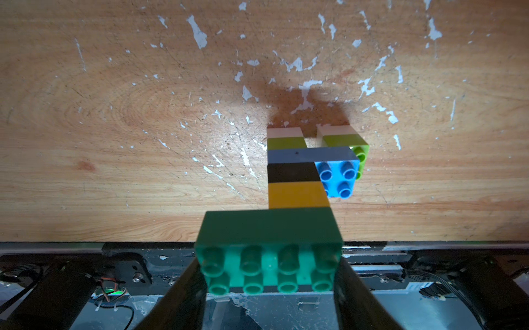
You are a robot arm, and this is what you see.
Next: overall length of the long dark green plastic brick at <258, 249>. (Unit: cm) Maybe 6.0 cm.
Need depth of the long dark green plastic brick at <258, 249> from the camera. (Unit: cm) Maybe 7.7 cm.
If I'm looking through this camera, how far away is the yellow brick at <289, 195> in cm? Maybe 9.8 cm.
